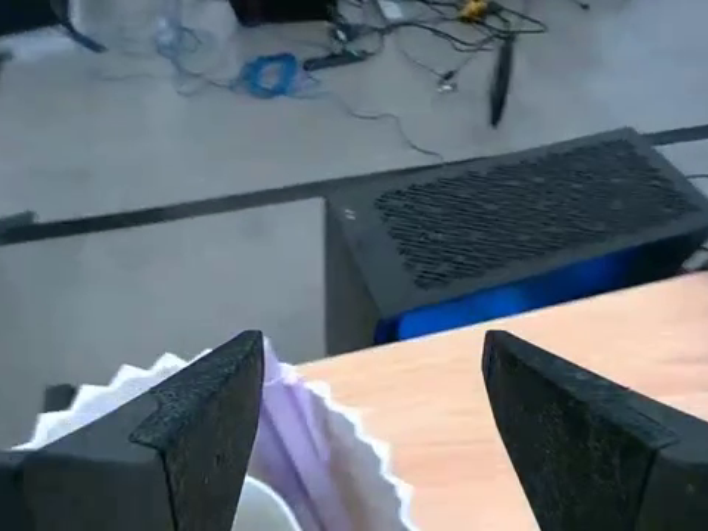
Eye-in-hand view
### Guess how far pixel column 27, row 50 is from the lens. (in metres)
2.05

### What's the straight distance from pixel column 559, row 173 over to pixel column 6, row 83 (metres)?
2.17

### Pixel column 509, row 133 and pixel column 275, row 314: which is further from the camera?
pixel column 509, row 133

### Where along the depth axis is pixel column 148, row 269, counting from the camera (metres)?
1.35

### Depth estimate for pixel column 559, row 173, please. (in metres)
0.81

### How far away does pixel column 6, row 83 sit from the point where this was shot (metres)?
1.90

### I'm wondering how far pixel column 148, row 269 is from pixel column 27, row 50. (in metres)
1.47

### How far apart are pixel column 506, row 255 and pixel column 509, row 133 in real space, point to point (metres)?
1.19

